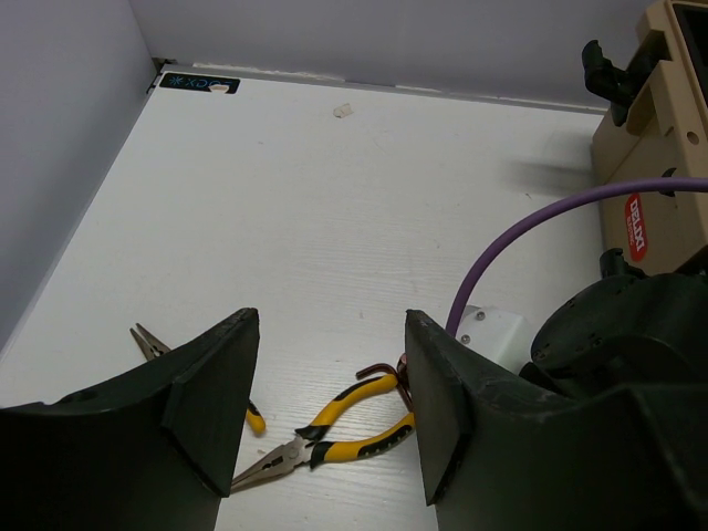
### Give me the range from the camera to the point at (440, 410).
89 mm

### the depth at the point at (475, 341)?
262 mm

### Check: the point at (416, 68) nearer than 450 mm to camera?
no

